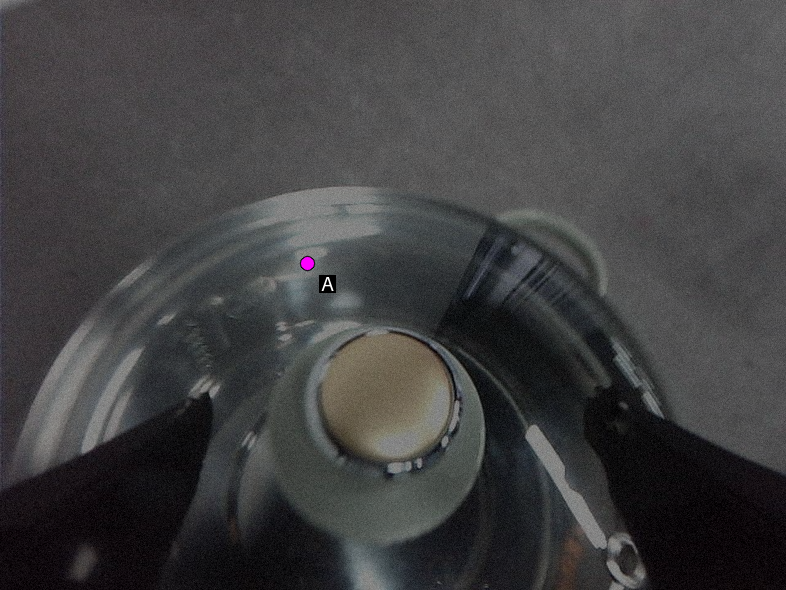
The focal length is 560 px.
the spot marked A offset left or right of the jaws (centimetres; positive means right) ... -4.5
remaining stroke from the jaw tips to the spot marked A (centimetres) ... 14.2
